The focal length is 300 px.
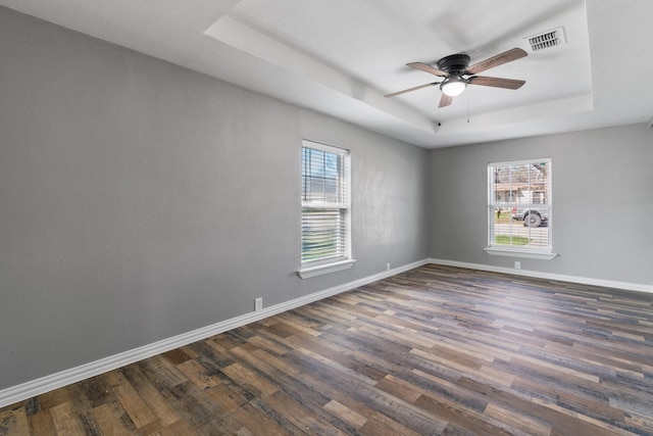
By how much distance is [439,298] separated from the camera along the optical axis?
13.2ft

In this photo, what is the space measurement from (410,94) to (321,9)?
77.8 inches

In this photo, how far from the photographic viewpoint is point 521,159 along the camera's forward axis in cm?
531

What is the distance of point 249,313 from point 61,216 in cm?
180

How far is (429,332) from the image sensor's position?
9.66 ft

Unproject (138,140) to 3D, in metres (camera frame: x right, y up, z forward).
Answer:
(-1.49, 0.61, 2.41)

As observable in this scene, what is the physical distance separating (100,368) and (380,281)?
3.74m

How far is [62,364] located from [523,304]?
4567mm

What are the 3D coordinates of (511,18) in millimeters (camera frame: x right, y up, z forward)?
(1397, 1501, 2295)

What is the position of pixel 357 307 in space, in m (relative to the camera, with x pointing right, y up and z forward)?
(0.38, -1.08, 3.67)

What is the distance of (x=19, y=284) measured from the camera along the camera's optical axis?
6.33ft

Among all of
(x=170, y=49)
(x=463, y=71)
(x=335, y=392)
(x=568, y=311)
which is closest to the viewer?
(x=335, y=392)

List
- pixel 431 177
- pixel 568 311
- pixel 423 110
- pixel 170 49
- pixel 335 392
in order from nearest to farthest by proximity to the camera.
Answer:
1. pixel 335 392
2. pixel 170 49
3. pixel 568 311
4. pixel 423 110
5. pixel 431 177

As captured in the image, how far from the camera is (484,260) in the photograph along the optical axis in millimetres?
5805

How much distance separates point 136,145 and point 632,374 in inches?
161

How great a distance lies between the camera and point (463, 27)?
240 centimetres

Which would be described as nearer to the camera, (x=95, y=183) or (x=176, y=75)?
(x=95, y=183)

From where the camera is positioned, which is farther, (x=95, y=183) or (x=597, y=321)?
(x=597, y=321)

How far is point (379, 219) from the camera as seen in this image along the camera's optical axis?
198 inches

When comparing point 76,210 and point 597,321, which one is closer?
point 76,210

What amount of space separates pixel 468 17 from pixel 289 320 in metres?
3.14

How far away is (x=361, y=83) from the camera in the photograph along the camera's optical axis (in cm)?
348

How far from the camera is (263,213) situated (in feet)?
10.9
